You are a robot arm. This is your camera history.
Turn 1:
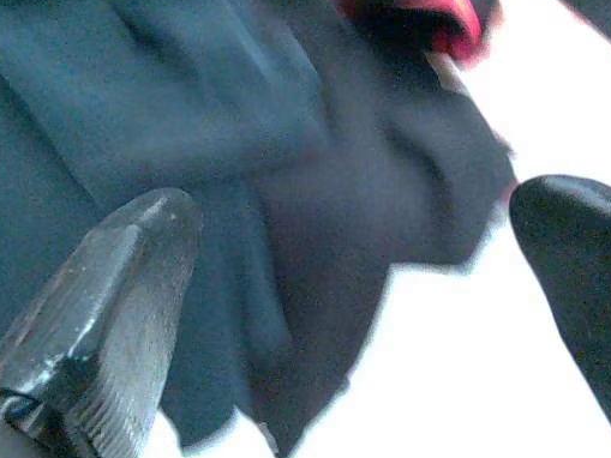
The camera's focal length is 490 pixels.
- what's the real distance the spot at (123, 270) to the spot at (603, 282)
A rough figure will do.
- 0.07 m
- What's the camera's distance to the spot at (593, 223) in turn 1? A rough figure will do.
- 0.08 m
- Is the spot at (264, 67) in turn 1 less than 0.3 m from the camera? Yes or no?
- yes
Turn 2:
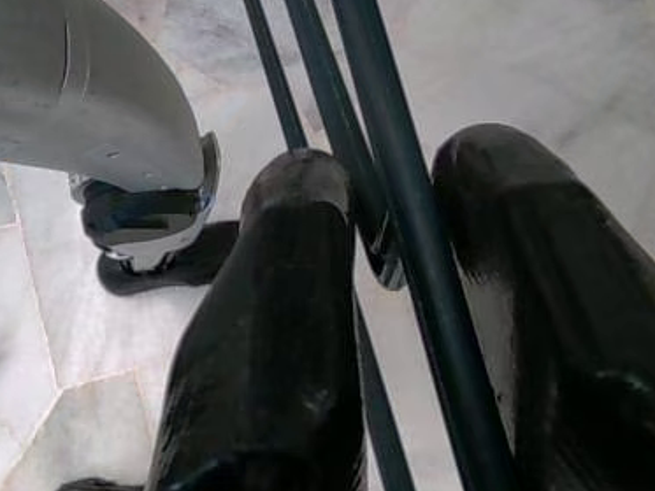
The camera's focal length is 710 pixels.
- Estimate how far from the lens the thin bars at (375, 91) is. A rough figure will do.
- 0.09 m
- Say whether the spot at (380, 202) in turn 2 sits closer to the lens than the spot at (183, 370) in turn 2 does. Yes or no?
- no
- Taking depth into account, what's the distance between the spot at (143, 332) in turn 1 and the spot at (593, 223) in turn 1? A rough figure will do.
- 0.07 m
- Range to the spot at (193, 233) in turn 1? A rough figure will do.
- 0.09 m
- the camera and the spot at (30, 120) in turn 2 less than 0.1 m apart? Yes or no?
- no
